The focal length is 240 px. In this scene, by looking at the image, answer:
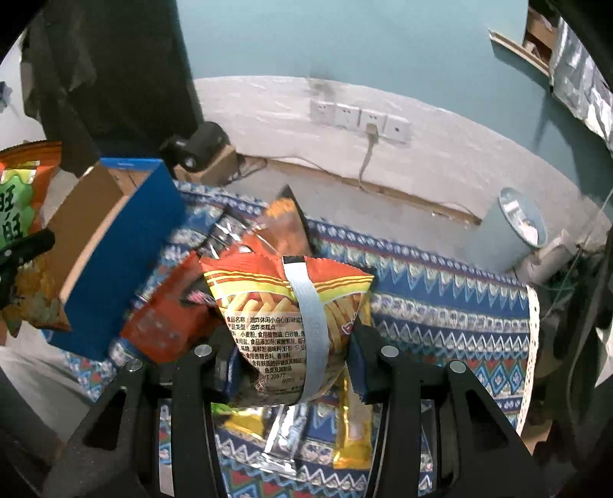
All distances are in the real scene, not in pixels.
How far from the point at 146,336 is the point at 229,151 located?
876 millimetres

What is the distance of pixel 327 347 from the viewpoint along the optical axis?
0.08m

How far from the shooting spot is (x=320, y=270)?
0.10 m

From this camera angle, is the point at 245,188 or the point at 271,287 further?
the point at 245,188

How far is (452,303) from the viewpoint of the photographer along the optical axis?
27.7 cm

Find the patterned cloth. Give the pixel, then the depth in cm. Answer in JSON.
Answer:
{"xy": [441, 307], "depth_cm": 27.7}

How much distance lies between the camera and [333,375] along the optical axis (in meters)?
0.09

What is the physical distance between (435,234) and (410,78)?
564mm

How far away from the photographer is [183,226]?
1.161ft

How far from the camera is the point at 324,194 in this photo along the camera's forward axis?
0.90 meters

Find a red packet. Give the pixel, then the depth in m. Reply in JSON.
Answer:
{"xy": [165, 318], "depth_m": 0.238}

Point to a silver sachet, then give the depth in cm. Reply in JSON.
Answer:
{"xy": [287, 437], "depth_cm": 19.0}

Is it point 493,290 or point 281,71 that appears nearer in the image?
point 493,290

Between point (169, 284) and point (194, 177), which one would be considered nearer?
point (169, 284)

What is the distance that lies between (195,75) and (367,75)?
2.182 ft

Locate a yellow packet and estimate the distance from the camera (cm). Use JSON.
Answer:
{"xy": [353, 433], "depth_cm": 18.7}

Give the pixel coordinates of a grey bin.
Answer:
(513, 230)

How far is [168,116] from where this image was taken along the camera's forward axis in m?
0.71

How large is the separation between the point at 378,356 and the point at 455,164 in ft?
2.76

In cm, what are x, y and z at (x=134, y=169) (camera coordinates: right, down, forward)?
(-28.5, -13.8, 32.7)

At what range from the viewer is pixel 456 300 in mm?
276

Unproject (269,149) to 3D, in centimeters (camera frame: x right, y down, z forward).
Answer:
(-11.3, -41.3, 93.4)
